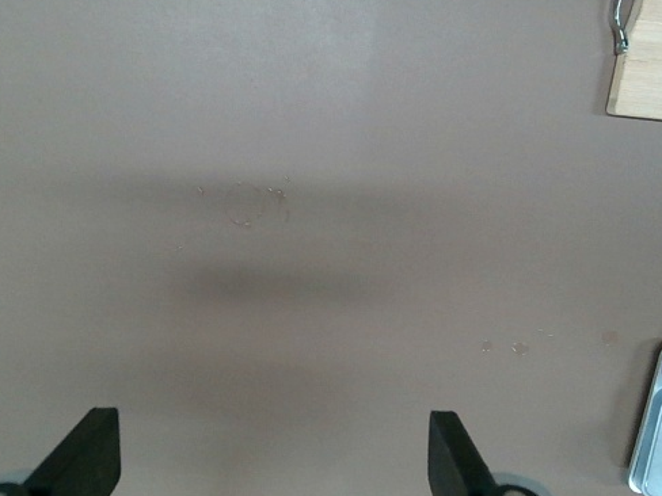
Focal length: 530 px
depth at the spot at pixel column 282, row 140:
525 mm
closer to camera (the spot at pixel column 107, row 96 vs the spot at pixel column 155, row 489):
the spot at pixel column 107, row 96
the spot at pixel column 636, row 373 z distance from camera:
643 mm
